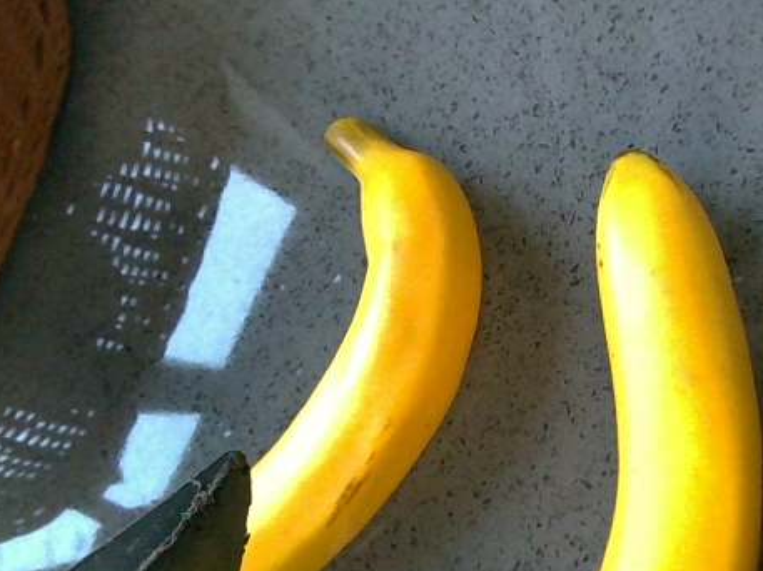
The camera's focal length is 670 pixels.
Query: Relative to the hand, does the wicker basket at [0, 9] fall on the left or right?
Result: The answer is left.
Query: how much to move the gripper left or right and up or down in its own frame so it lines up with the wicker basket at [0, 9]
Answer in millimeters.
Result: Move 174 millimeters left and 50 millimeters up.
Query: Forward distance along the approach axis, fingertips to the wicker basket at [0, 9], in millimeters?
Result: 179 millimeters forward.
